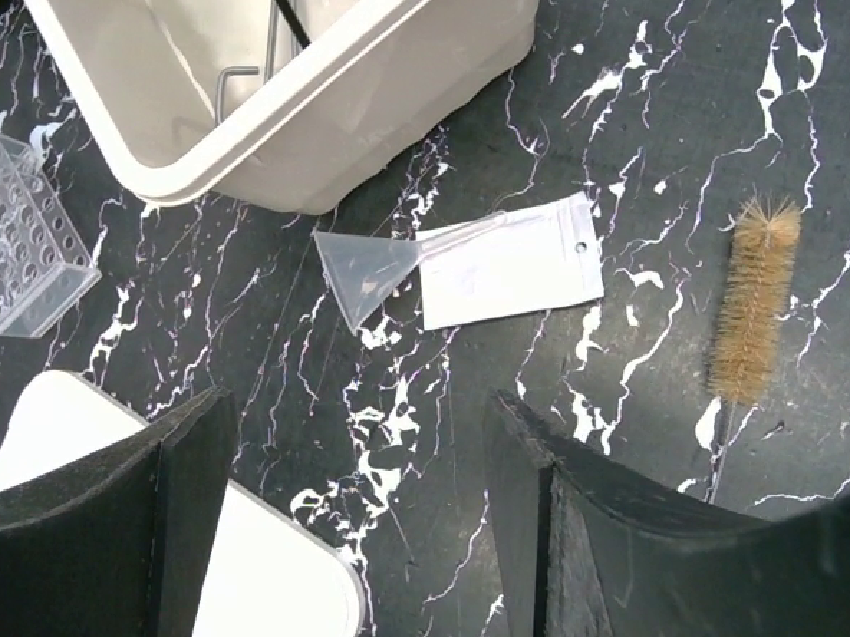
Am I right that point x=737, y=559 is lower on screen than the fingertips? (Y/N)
Y
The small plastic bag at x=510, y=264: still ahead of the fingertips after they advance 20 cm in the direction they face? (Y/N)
N
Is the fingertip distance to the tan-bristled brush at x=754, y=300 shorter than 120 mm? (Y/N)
N
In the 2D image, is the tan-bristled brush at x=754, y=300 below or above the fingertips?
above
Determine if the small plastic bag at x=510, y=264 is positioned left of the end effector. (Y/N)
N
